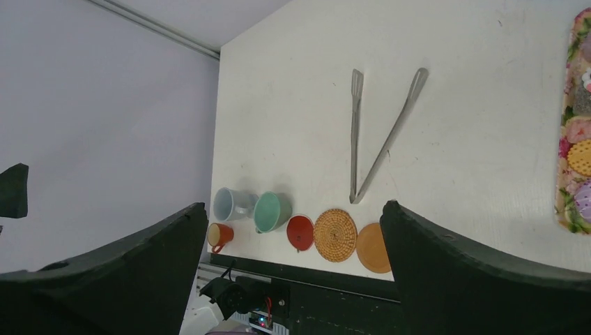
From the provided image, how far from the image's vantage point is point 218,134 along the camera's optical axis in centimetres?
99.4

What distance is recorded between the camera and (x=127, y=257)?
79 millimetres

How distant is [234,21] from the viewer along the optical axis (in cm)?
91.6

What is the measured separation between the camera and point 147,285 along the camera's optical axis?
0.293ft

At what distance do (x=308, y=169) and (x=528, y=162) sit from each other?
41.2 centimetres

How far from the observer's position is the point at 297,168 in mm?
729

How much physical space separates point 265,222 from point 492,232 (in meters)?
0.461

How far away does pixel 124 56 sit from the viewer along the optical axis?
0.848 meters

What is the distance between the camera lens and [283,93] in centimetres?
79.9

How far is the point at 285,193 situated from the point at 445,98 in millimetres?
409

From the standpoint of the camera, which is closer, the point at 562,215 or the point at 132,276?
the point at 132,276

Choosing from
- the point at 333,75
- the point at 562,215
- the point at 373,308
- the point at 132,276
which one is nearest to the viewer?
the point at 132,276

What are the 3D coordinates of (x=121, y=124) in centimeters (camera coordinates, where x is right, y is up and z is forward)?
(-48.9, 12.7, 83.7)

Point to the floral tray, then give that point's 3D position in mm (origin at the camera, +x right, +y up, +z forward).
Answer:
[566,213], at (345, -55, 380)

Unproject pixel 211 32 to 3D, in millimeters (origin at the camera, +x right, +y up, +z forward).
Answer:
(-273, 442, 963)

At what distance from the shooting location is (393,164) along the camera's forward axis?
0.561 meters

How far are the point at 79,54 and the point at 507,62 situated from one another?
949 millimetres

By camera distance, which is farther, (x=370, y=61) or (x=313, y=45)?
(x=313, y=45)
